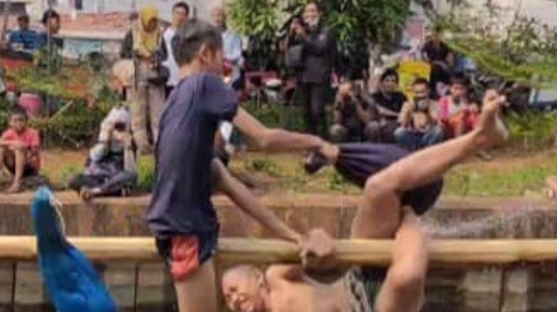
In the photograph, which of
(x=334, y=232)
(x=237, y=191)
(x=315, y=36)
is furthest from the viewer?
(x=315, y=36)

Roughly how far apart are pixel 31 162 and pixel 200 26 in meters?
8.49

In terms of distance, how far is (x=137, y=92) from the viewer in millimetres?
15153

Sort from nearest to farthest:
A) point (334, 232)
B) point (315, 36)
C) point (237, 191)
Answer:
point (237, 191) → point (334, 232) → point (315, 36)

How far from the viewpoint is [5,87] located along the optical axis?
17731 millimetres

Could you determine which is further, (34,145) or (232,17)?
(232,17)

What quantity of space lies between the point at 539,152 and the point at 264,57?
11.5ft

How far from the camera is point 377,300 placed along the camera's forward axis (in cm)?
658

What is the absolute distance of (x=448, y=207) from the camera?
44.4 ft

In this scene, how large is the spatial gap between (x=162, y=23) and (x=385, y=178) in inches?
416

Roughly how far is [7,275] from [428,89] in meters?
5.79

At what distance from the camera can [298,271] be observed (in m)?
6.78

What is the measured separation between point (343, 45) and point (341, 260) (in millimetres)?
11739

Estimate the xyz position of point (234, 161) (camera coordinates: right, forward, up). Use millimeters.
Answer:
(-463, 16025, -53)

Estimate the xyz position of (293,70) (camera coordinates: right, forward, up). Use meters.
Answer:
(0.17, 16.58, 0.92)

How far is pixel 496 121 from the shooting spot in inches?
239

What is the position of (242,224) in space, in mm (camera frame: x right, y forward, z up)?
(-311, 13335, -592)

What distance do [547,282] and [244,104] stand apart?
5860 mm

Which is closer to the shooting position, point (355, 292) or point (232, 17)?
point (355, 292)

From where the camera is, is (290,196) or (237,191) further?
(290,196)

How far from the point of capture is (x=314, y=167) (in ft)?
23.4

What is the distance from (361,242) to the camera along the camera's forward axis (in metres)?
6.35

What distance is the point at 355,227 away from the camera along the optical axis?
22.1 ft
